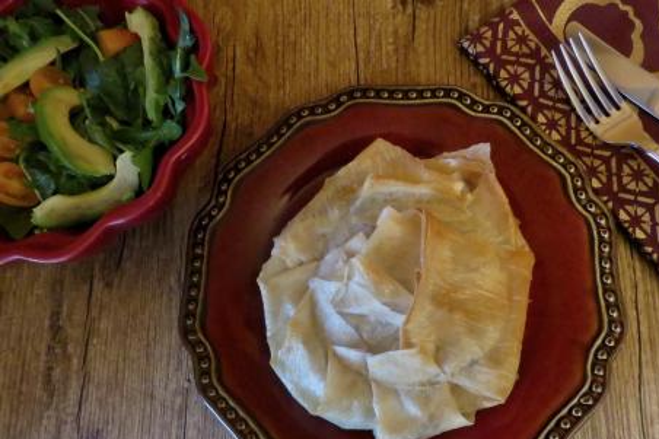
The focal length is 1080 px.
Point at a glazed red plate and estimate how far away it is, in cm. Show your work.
Location: (548, 333)
Edge pixels: (190, 263), (614, 346)
Size in pixels = sqrt((614 - 190)**2 + (346 - 263)**2) = 432 px
True size ~ 22.9 cm
Distance from the camera = focal length * true size / size in pixels = 1080 * 22.9 / 432 = 57.2 cm
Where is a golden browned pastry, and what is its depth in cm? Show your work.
Location: (401, 295)
Edge pixels: (357, 426), (445, 155)
Size in pixels = sqrt((445 - 357)**2 + (426 - 155)**2) = 285 px
True size ~ 14.7 cm
Distance from the camera = focal length * true size / size in pixels = 1080 * 14.7 / 285 = 55.7 cm
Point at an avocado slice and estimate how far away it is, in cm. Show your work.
Location: (150, 63)
Edge pixels: (142, 8), (159, 124)
Size in pixels = sqrt((159 - 142)**2 + (124 - 8)**2) = 117 px
True size ~ 6.2 cm
Distance from the camera = focal length * true size / size in pixels = 1080 * 6.2 / 117 = 57.2 cm
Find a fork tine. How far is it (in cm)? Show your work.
Location: (580, 85)
Edge pixels: (560, 44), (599, 117)
Size in pixels = sqrt((599 - 560)**2 + (117 - 44)**2) = 83 px
True size ~ 4.7 cm
Distance from the camera = focal length * true size / size in pixels = 1080 * 4.7 / 83 = 61.2 cm
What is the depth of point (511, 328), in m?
0.556
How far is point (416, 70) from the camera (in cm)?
64.1
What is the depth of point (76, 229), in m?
0.568
